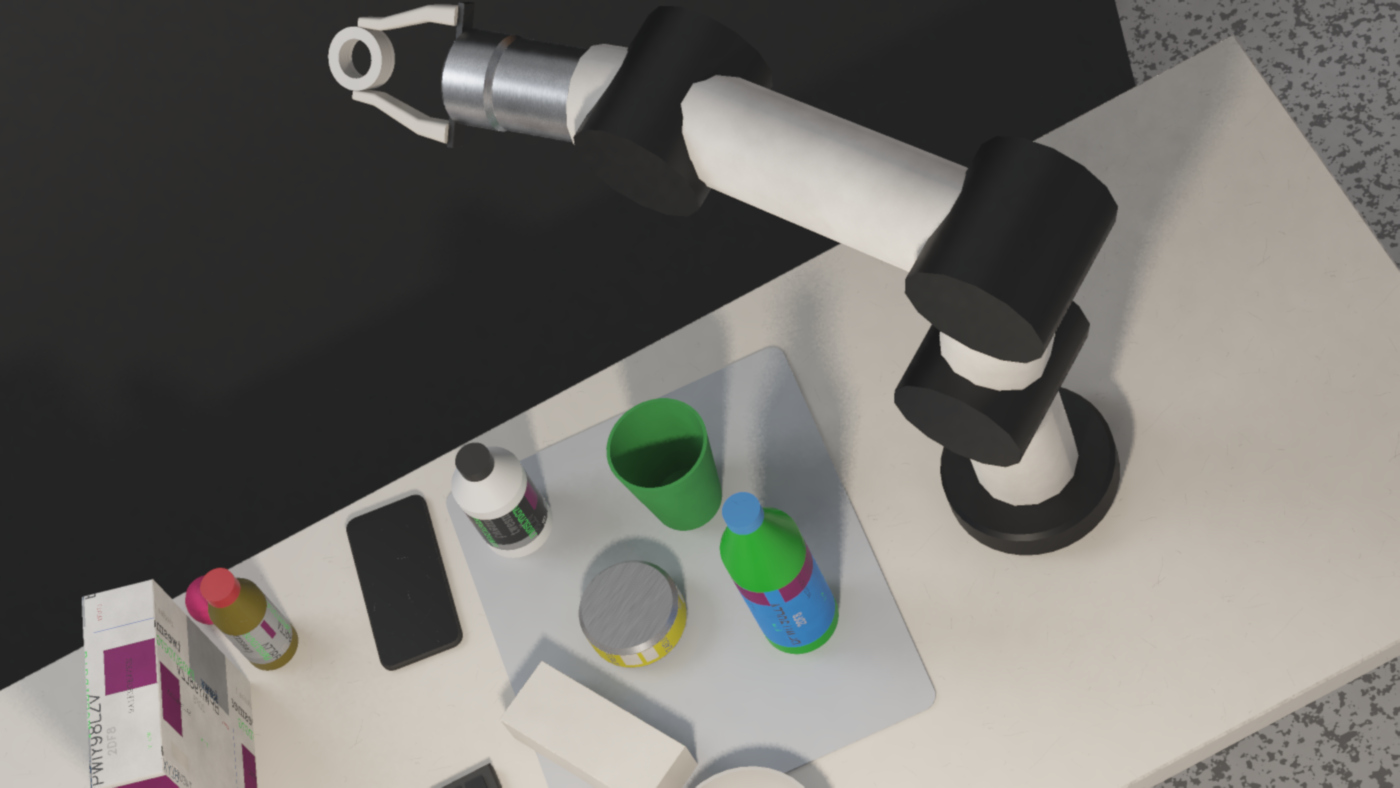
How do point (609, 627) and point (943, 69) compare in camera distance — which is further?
point (943, 69)

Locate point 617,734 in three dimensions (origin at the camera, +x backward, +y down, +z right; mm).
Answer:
(-2527, 272, -66)

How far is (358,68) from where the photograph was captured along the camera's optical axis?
2.855 meters

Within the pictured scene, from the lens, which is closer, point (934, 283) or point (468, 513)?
point (934, 283)

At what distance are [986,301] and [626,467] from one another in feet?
1.726

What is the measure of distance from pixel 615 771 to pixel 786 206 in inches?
19.62

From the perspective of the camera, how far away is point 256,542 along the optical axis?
132.67 inches

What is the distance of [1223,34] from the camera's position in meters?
3.561

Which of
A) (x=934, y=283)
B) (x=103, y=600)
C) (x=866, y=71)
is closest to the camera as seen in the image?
(x=934, y=283)

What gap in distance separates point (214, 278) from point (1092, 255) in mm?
1078

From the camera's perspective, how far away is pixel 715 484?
2.618 meters

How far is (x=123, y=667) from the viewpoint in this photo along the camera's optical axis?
2477mm

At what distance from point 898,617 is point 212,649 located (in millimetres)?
565

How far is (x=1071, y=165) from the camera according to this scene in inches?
86.29

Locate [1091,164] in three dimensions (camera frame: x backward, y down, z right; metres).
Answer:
(-2.719, -0.197, 0.336)

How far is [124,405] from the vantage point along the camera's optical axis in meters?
3.095

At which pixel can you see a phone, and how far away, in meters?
(404, 582), 2.685 meters

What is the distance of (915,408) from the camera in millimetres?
2415

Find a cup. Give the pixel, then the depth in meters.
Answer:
(666,462), 2.658 meters
